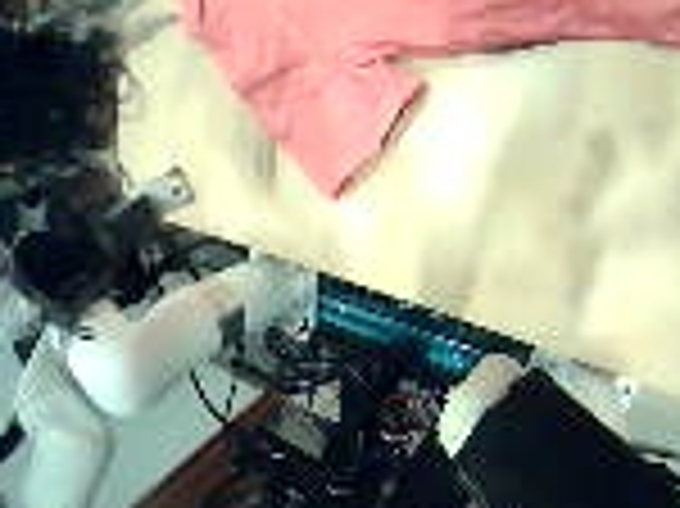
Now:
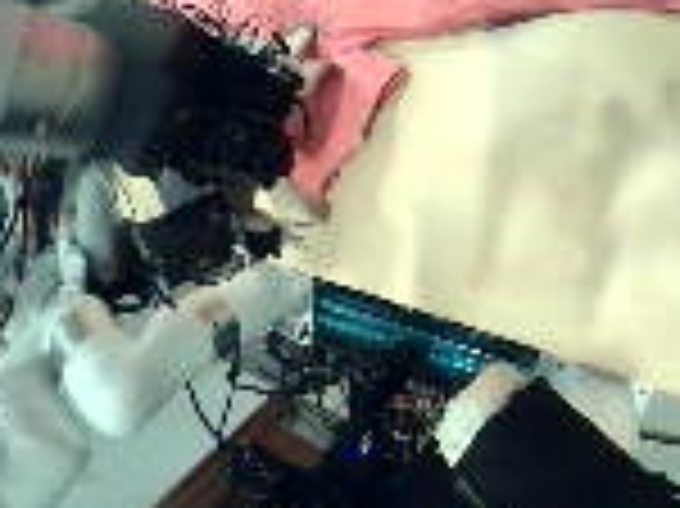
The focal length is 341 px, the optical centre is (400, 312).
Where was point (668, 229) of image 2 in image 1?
[654, 238]
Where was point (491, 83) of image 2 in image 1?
[502, 101]
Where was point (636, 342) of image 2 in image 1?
[626, 340]
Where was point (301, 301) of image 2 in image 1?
[303, 296]
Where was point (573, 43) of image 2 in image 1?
[577, 68]
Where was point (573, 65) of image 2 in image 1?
[576, 89]
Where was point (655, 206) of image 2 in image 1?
[643, 217]
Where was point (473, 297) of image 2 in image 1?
[474, 296]
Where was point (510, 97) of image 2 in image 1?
[517, 114]
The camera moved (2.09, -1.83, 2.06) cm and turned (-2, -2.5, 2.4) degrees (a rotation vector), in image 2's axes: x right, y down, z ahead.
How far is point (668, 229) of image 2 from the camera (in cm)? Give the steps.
In image 1: (654, 238)
Lens distortion: too large to triangulate
Estimated depth ≈ 22.4 cm
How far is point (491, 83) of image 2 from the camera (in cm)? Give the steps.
In image 1: (502, 101)
Lens distortion: too large to triangulate
Estimated depth ≈ 23.5 cm
